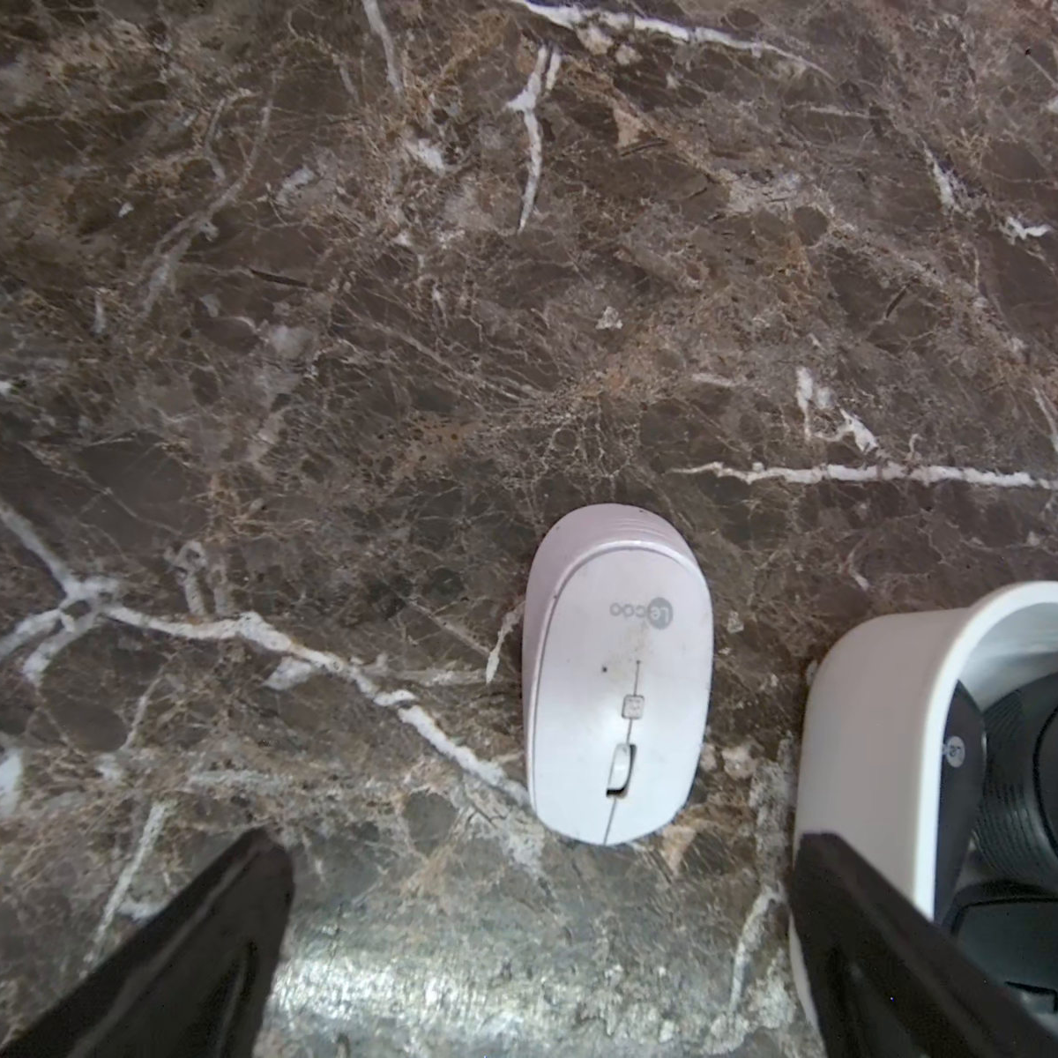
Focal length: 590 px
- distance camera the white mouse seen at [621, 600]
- around 6.8 in
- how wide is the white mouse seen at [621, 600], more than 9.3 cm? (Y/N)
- N
